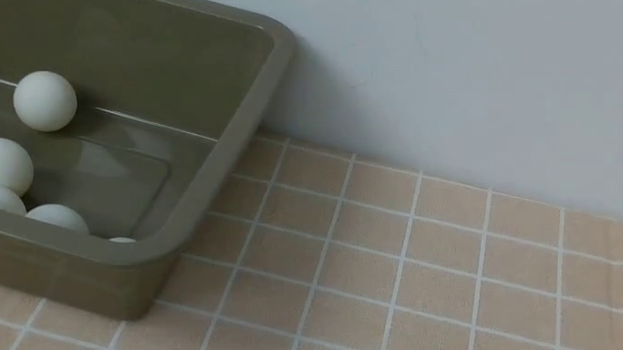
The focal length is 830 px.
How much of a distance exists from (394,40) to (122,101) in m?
0.20

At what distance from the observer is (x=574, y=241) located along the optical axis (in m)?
0.54

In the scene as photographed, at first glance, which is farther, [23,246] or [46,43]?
[46,43]

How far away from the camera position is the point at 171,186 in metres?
0.54

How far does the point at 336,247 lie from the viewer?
0.51 metres

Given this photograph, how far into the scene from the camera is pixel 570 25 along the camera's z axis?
48.4cm

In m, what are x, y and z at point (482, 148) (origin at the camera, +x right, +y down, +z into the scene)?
(0.114, -0.018, 0.555)

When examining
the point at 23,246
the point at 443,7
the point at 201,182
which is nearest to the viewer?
the point at 23,246

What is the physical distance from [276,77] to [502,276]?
0.605 feet

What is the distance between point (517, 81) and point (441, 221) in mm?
100

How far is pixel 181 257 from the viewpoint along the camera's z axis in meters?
0.49

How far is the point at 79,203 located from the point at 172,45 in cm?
12.0

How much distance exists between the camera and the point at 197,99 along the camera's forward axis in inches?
22.28

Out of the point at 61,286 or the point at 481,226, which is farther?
the point at 481,226

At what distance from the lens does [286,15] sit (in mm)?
530

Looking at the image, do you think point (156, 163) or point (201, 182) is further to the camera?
point (156, 163)

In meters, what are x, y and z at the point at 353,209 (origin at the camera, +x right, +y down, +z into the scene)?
(0.027, 0.022, 0.541)

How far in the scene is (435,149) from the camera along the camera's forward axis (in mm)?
566

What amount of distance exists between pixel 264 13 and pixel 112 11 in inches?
3.96

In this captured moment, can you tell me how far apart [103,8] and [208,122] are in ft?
0.33

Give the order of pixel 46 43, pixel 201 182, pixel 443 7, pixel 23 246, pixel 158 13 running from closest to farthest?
1. pixel 23 246
2. pixel 201 182
3. pixel 443 7
4. pixel 158 13
5. pixel 46 43

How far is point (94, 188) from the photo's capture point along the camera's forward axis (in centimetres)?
53.1

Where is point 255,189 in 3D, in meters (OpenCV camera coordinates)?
(-0.037, 0.009, 0.546)
